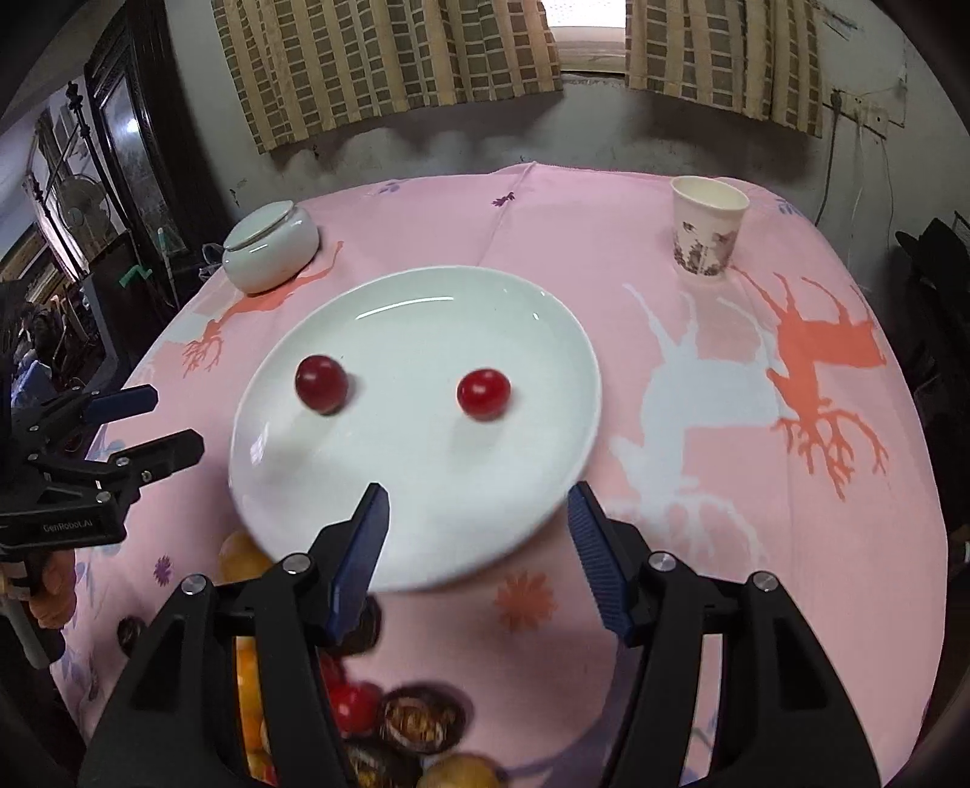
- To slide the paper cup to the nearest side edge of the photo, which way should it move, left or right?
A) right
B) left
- A) right
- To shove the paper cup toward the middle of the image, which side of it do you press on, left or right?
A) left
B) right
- B) right
